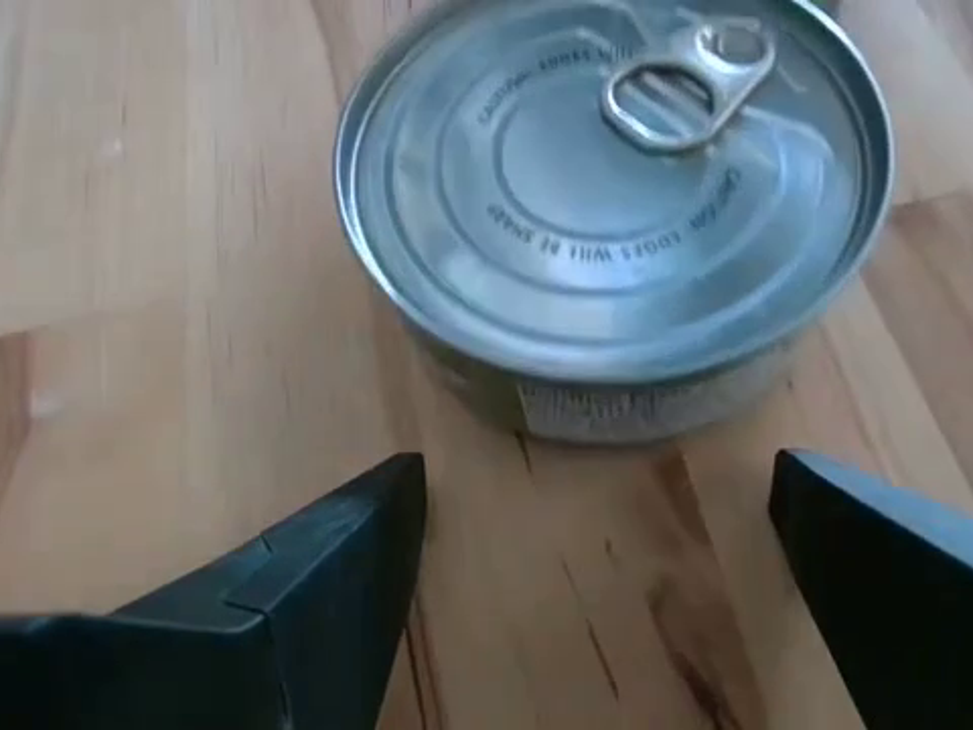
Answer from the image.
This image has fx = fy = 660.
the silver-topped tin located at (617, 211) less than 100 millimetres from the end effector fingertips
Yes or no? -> Yes.
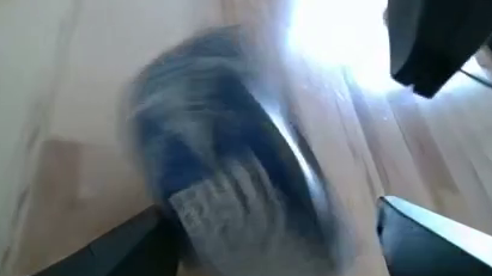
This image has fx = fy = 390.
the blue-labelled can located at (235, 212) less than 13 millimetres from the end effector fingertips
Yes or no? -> No.
